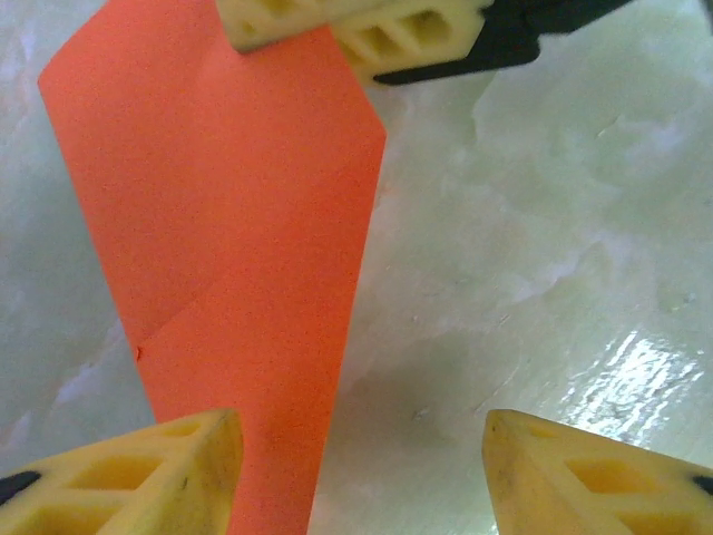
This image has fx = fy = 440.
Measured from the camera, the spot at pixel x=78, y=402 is 13.3 cm away.
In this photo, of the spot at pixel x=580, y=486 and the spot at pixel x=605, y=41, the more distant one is the spot at pixel x=605, y=41.
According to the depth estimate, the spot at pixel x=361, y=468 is 12.4 cm from the camera.
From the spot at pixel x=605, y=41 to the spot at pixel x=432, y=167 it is 6.7 cm.
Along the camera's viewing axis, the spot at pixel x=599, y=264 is 12.6 cm out.
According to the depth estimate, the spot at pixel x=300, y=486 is 12.1 cm from the camera.
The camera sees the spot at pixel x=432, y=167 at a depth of 13.4 cm.
